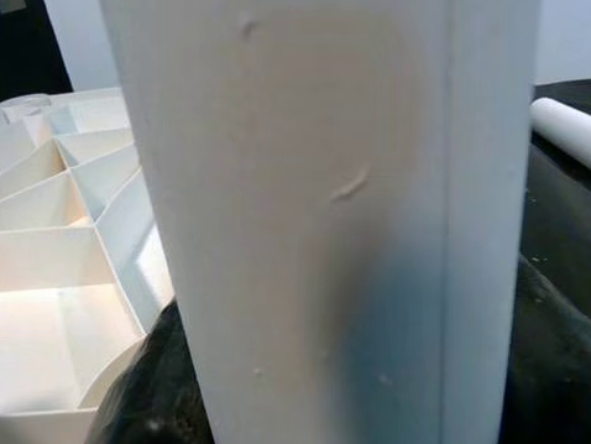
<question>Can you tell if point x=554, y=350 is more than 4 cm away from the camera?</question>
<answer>Yes.</answer>
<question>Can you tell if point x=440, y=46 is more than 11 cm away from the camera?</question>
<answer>No.</answer>
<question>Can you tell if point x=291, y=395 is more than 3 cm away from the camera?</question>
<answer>Yes.</answer>
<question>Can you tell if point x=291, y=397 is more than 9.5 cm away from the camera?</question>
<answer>No.</answer>
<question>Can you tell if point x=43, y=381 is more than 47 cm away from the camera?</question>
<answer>No.</answer>
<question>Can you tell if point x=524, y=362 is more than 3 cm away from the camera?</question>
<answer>Yes.</answer>
